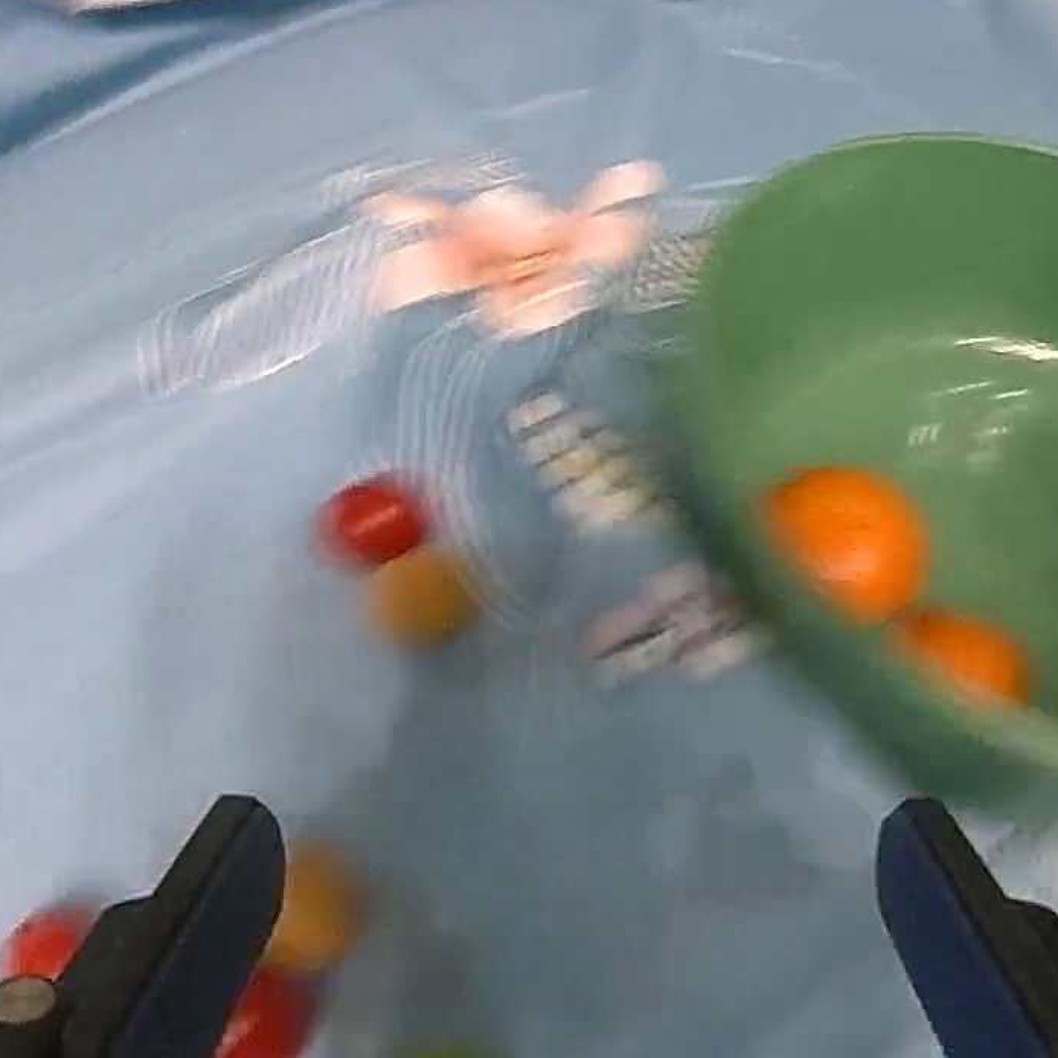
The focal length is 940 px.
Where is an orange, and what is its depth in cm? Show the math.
Pixel: (837, 523)
Edges: (796, 474), (913, 598)
Apparent size = sqrt((913 - 796)**2 + (598 - 474)**2) = 170 px
True size ~ 4.1 cm
Depth = focal length * true size / apparent size = 940 * 4.1 / 170 = 22.7 cm
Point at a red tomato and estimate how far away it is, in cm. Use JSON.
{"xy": [262, 1038], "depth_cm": 16.6}
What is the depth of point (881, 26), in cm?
46.3
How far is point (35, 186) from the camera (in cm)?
37.2
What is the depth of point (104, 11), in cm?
38.5
